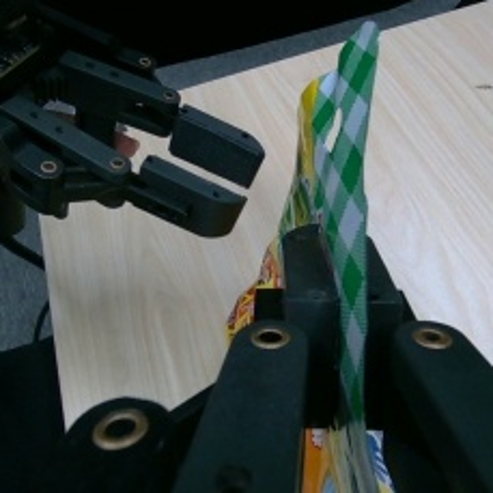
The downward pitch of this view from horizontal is 57°.
